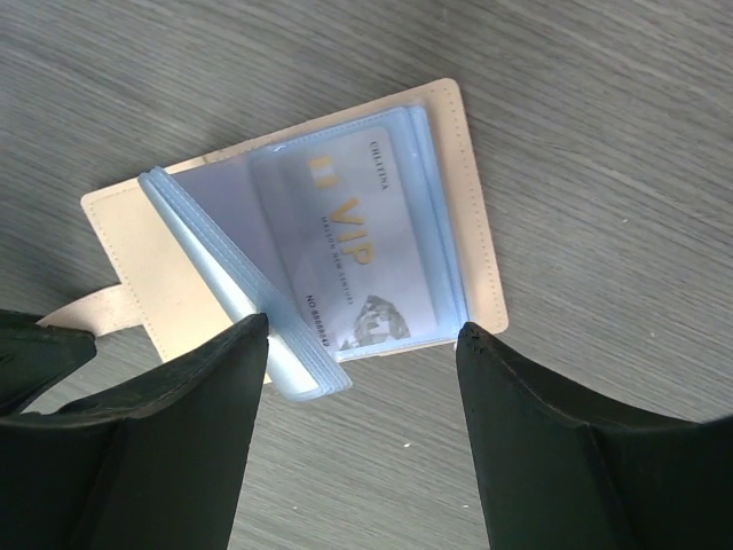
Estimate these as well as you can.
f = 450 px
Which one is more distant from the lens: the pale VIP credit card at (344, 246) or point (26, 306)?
Point (26, 306) sits farther back.
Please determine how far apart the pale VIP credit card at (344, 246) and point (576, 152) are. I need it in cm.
It's about 9.6 centimeters.
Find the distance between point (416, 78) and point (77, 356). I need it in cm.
Around 19.2 centimeters.
